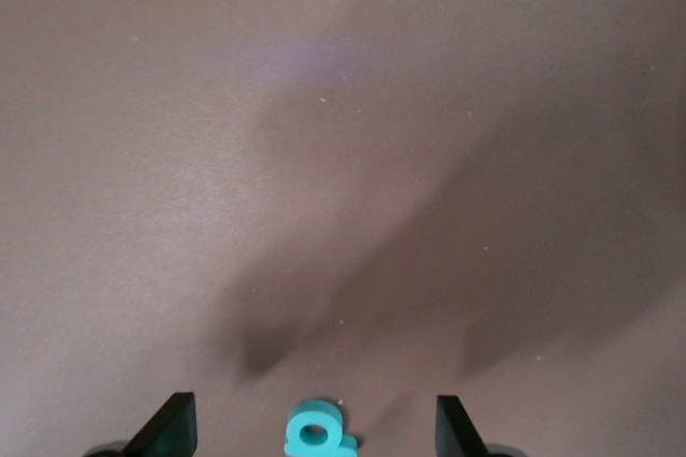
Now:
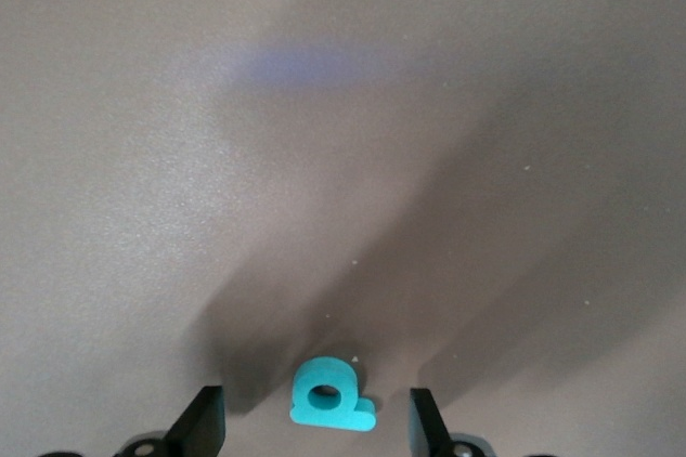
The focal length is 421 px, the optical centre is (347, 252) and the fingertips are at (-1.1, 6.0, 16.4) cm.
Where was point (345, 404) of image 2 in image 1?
[331, 441]
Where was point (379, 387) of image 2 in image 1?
[362, 424]
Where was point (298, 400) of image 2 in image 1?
[291, 436]
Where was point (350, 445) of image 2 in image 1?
out of view
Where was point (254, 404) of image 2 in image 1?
[253, 438]
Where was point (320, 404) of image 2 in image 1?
[310, 440]
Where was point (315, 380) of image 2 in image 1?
[306, 420]
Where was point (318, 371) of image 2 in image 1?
[308, 412]
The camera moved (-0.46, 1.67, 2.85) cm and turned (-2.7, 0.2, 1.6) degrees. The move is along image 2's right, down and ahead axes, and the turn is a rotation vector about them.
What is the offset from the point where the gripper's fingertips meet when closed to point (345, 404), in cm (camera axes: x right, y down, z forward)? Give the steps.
Same point in image 1: (331, 441)
Lens distortion: small, but the parallax is too slight for a reliable depth
Depth ≈ 15.1 cm
Right of the camera = (x - centre x) · depth / focal length = (345 - 347) · 15.1 / 421 = -0.1 cm
Down from the camera = (y - centre y) · depth / focal length = (404 - 252) · 15.1 / 421 = 5.5 cm
From the fingertips = (right, down, depth) - fingertips = (-0.1, 5.5, 15.1) - (-1.1, 6.0, 16.4) = (1.0, -0.5, -1.3) cm
Would the fingertips close on that exact spot? yes
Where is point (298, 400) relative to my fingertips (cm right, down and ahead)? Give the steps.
Same point in image 1: (291, 436)
Lens distortion: small, but the parallax is too slight for a reliable depth
Depth ≈ 15.0 cm
Right of the camera = (x - centre x) · depth / focal length = (298 - 347) · 15.0 / 421 = -1.7 cm
Down from the camera = (y - centre y) · depth / focal length = (400 - 252) · 15.0 / 421 = 5.3 cm
From the fingertips = (right, down, depth) - fingertips = (-1.7, 5.3, 15.0) - (-1.1, 6.0, 16.4) = (-0.6, -0.7, -1.4) cm
Would the fingertips close on that exact spot? yes
